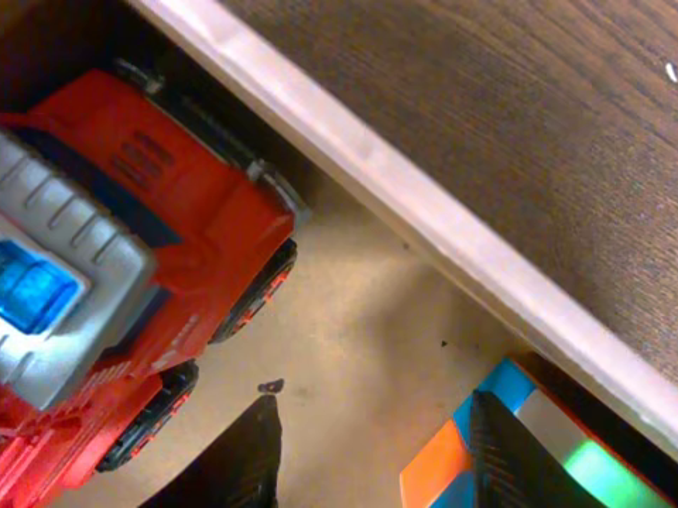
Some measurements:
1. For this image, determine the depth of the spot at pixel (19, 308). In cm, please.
7.0
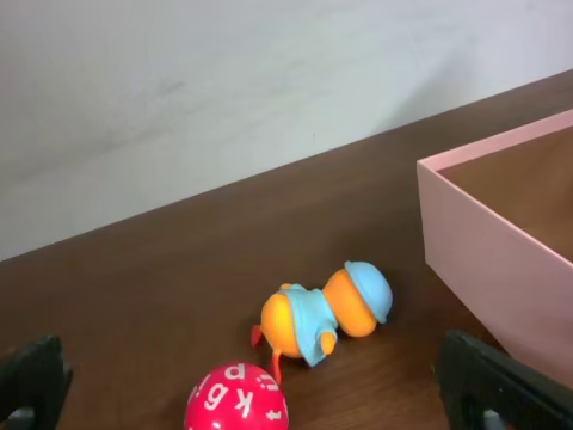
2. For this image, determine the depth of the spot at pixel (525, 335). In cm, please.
23.3
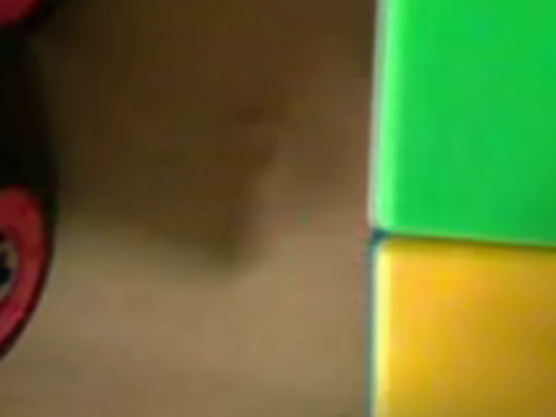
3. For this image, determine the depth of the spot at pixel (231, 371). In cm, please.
13.2
